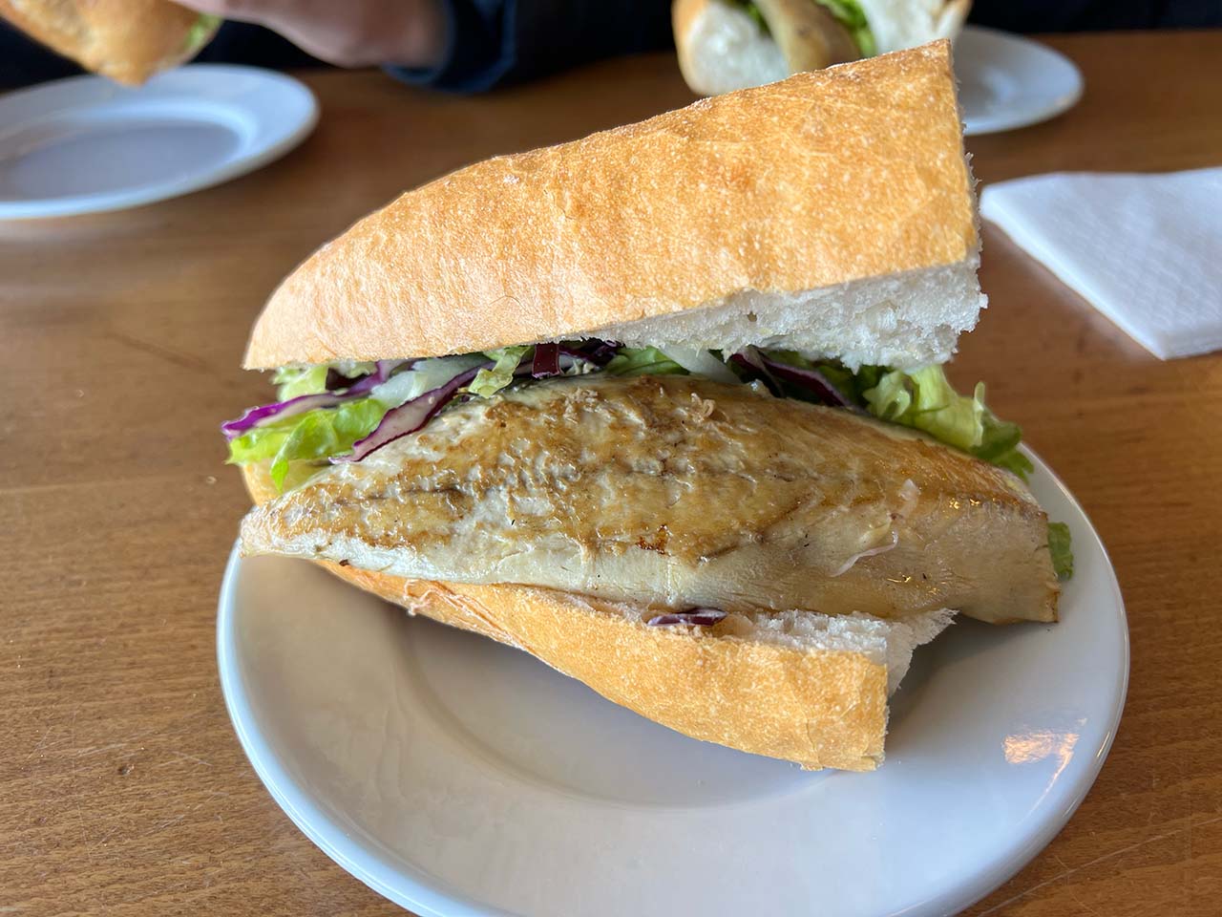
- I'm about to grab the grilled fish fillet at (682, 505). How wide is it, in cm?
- My estimate is 5.1 centimetres.
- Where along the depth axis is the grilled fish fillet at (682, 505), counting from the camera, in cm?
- That's 26.4 centimetres.
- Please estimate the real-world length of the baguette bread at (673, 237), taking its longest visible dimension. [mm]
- 152 millimetres.
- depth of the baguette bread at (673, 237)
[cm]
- Maybe 25.1 centimetres.
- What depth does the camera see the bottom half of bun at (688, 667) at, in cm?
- Its depth is about 25.3 centimetres.
